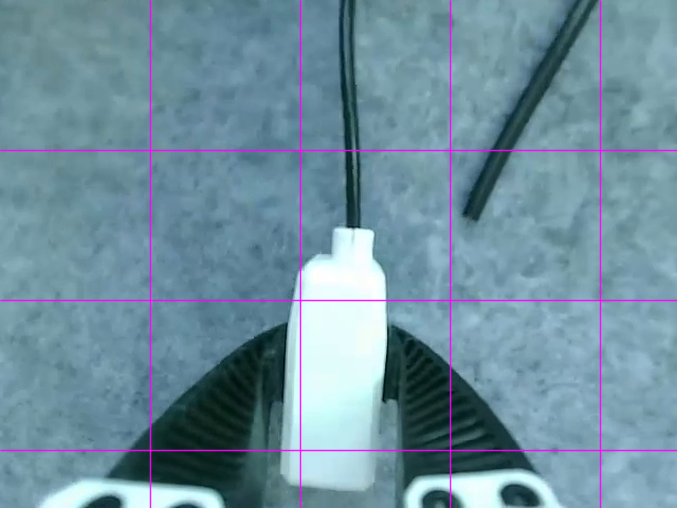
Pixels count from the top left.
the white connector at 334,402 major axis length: 2 inches.
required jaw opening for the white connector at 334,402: 1 inch.
